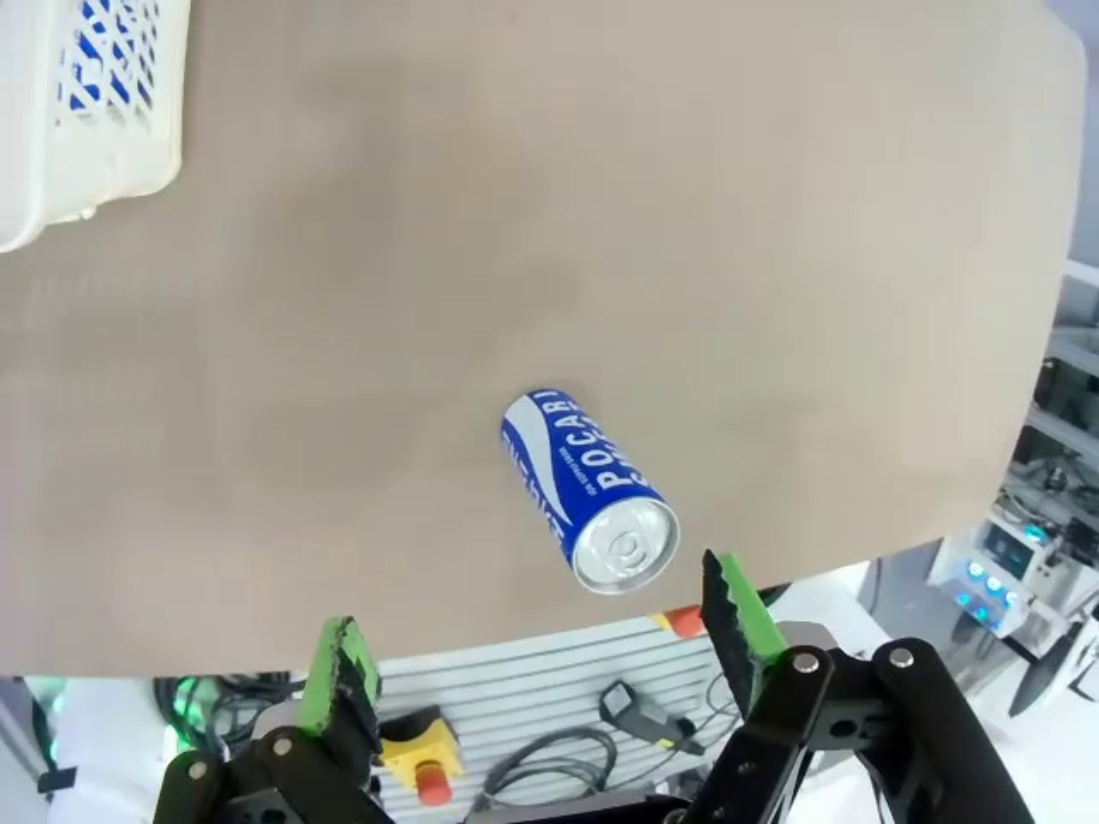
The image puts the blue can at a depth of 27 centimetres.
In camera coordinates, the shopping basket has a depth of 14 centimetres.
The breadth of the blue can is about 5 centimetres.
